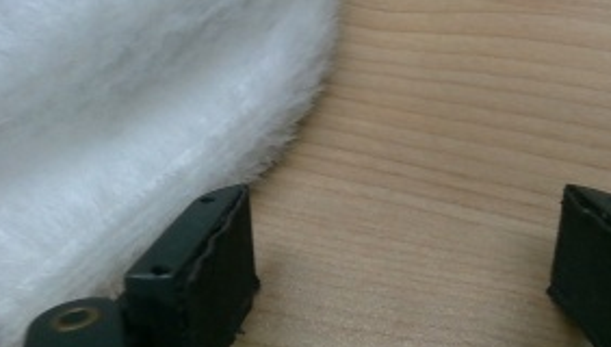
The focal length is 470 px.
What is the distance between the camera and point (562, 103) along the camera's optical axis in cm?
12.7

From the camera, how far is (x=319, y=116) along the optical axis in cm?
13.5

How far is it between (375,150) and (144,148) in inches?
2.28

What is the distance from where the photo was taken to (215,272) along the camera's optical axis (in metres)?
0.074

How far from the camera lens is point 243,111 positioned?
0.122 meters

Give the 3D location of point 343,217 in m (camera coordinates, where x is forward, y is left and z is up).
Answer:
(0.118, -0.010, -0.011)

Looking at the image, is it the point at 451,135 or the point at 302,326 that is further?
the point at 451,135

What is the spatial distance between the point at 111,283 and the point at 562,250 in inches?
3.67

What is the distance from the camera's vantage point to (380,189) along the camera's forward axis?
0.121m

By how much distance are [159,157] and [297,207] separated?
35 mm

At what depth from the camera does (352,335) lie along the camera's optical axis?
0.100 metres

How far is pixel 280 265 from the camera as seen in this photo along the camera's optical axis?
4.42 inches

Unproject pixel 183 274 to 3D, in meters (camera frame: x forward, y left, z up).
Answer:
(0.066, 0.016, -0.014)

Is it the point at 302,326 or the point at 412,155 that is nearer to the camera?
the point at 302,326

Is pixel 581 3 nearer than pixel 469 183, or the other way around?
pixel 469 183

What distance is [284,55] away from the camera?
0.128 meters

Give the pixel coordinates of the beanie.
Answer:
(100,90)

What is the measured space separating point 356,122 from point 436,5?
0.053m
